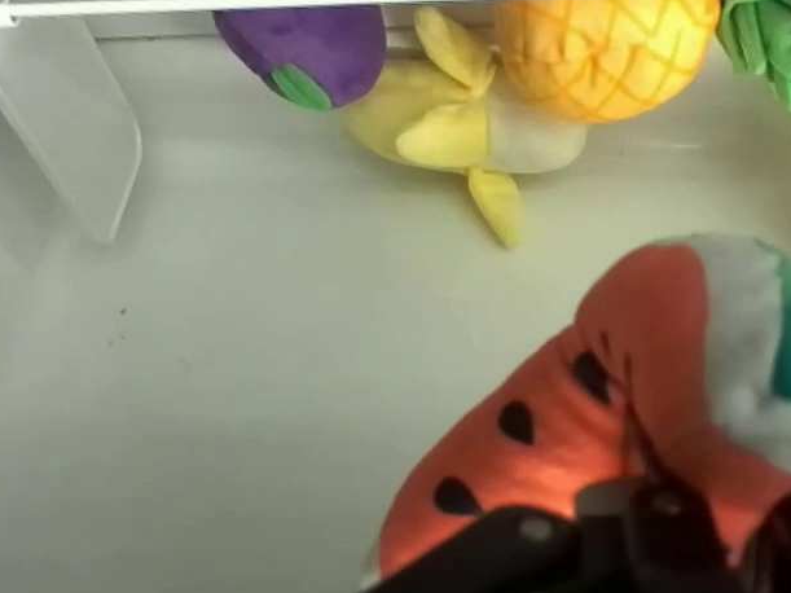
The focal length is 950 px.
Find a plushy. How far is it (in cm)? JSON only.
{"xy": [708, 359], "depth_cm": 14.2}
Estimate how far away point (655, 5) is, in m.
0.38
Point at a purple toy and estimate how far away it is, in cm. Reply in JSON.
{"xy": [312, 48], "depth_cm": 41.9}
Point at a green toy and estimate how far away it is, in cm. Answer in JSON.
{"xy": [772, 20], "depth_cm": 39.0}
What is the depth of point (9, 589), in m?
0.41
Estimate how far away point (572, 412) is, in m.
0.16
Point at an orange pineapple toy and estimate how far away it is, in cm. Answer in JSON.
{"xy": [600, 52], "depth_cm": 39.5}
